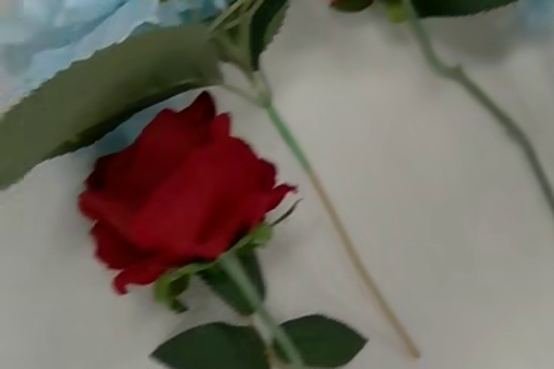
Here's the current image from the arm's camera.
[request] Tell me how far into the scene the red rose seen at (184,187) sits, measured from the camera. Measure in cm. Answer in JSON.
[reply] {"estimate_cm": 22.1}
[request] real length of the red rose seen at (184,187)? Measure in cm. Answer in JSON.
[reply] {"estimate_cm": 8.2}
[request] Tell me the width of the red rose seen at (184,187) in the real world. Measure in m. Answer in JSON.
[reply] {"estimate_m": 0.056}
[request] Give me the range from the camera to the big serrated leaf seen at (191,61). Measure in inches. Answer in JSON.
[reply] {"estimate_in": 9.2}
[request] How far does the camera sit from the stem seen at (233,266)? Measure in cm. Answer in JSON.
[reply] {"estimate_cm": 26.5}
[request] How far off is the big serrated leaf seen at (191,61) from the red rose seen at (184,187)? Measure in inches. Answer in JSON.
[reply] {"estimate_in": 2.1}
